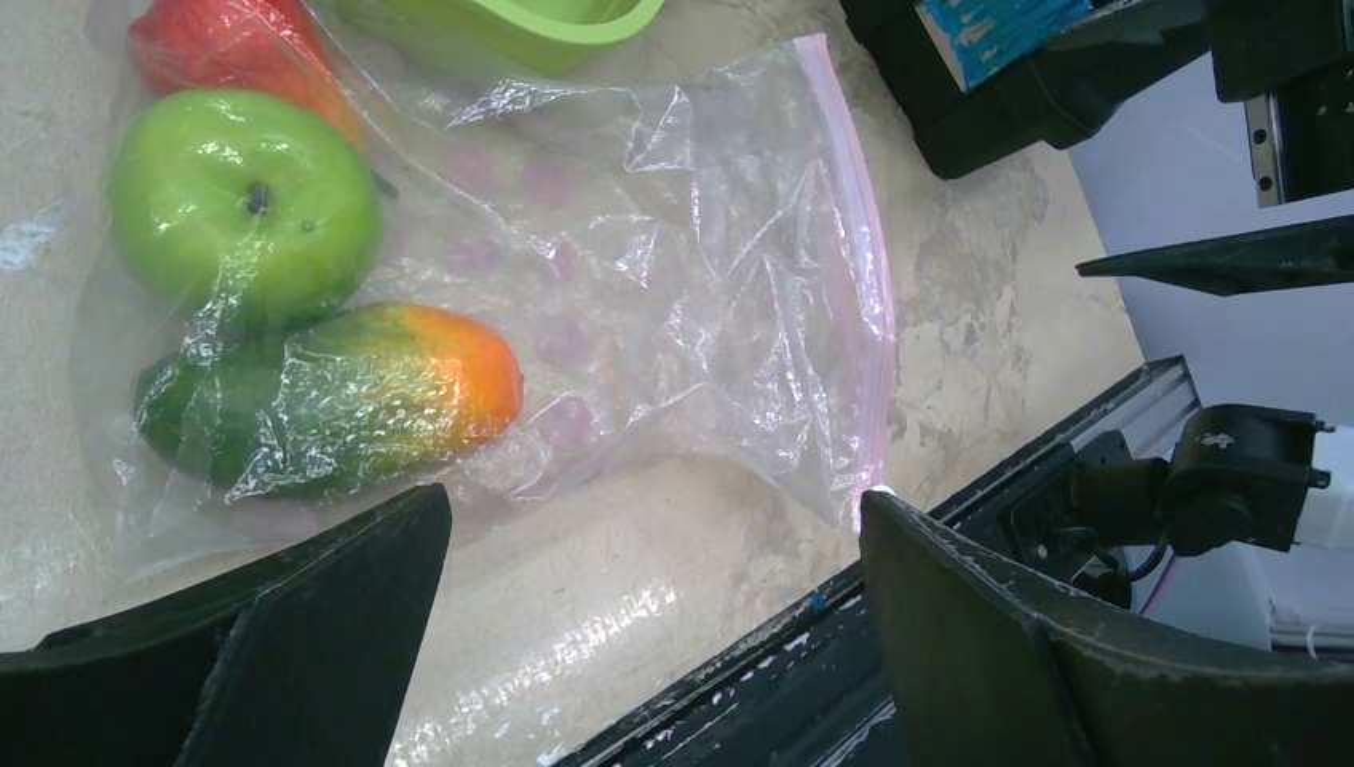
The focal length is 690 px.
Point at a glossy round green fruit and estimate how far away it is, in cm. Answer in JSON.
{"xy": [241, 184], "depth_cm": 20.4}
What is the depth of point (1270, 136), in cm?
27.6
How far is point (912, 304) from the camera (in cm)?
48.9
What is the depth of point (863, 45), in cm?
52.2
